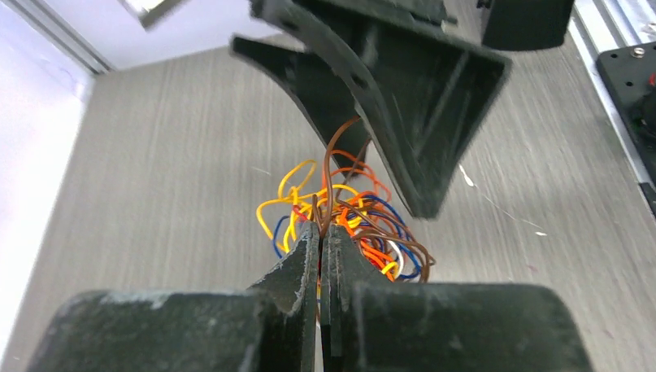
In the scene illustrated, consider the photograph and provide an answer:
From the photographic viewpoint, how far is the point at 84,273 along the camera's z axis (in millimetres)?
436

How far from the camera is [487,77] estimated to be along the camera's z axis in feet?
0.492

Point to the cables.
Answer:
(346, 216)

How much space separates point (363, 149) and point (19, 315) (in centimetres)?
47.8

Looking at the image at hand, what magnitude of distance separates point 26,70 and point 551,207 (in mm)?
719

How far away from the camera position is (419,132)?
0.155m

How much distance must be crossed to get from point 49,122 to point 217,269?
1.293 feet

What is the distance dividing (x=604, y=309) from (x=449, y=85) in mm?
277

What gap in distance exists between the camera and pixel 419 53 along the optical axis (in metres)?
0.144

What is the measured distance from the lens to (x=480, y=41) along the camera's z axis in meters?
0.445

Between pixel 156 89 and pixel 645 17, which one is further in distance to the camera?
pixel 156 89

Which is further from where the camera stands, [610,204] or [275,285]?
[610,204]

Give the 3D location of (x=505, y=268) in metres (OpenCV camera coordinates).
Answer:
(0.166, 0.077, 0.325)

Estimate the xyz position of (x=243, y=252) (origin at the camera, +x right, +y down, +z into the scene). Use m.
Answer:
(-0.095, 0.075, 0.396)

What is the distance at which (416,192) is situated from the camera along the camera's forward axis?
16.2 cm

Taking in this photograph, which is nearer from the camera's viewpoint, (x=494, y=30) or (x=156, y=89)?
(x=494, y=30)

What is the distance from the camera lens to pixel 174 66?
0.567 meters

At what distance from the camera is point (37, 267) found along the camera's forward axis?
1.501ft
